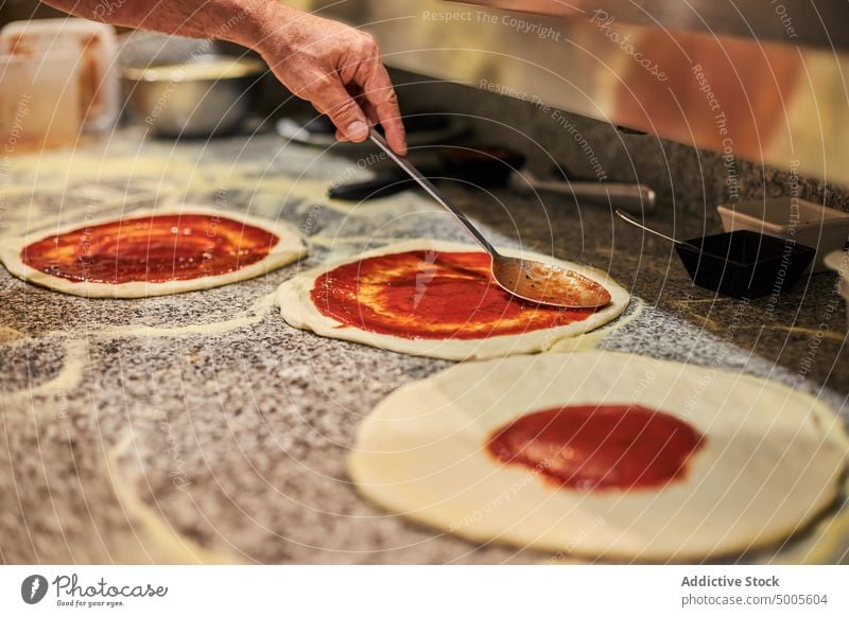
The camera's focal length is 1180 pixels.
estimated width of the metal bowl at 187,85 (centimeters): 18
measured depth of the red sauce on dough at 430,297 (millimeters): 1013
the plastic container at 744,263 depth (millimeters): 979
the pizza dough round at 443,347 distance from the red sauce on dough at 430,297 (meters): 0.10
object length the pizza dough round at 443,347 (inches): 11
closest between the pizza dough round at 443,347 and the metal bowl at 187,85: pizza dough round
